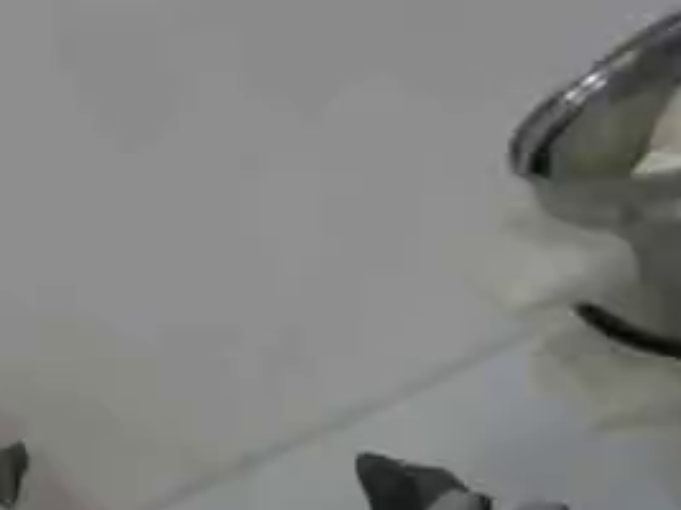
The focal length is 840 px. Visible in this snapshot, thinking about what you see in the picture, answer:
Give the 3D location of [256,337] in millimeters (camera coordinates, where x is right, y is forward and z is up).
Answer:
(-77, 753, -74)

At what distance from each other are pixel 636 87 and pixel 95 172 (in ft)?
1.412

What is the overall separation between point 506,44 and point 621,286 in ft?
1.316

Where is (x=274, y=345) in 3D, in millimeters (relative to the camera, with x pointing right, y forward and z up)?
(-61, 756, -81)

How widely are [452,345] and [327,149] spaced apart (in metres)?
0.200

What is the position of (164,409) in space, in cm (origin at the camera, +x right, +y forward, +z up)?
(-16.3, 76.7, -14.4)

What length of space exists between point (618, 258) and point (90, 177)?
0.502m

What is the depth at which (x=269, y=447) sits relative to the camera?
2.546 feet

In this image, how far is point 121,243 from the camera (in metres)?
0.729

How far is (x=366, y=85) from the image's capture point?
70.3 centimetres

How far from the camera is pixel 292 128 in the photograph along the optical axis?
0.710 meters

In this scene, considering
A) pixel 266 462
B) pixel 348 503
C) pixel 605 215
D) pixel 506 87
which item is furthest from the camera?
pixel 266 462

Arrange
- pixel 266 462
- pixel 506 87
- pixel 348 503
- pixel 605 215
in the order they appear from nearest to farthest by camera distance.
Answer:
1. pixel 605 215
2. pixel 348 503
3. pixel 506 87
4. pixel 266 462

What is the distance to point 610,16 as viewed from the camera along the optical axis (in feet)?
2.276

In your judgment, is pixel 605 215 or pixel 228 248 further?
pixel 228 248

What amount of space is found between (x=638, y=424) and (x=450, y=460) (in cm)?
29.2

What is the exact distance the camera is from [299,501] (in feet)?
2.234

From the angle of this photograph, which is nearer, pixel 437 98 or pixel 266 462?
pixel 437 98

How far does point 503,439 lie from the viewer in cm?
63.3

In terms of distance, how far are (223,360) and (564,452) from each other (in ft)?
0.989

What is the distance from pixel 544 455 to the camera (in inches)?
23.46

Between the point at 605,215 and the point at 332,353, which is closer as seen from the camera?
the point at 605,215

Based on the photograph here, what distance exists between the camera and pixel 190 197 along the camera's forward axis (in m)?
0.721
